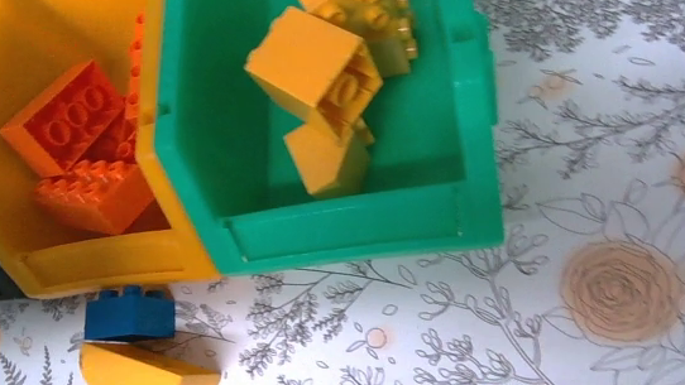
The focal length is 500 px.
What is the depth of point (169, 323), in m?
0.26
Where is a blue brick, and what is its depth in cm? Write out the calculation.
Pixel: (130, 316)
Endpoints: (85, 314), (175, 314)
Span in pixels = 175 - 85 = 90 px
Physical span ~ 4.3 cm
Distance = focal length * physical span / span in pixels = 500 * 4.3 / 90 = 23.9 cm
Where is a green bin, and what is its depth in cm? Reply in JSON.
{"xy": [343, 235], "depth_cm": 19.4}
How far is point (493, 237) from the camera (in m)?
0.18
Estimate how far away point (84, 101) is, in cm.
26.8
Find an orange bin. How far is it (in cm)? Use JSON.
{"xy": [77, 265], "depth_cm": 24.2}
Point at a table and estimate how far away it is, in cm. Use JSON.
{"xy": [621, 115], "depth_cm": 20.1}
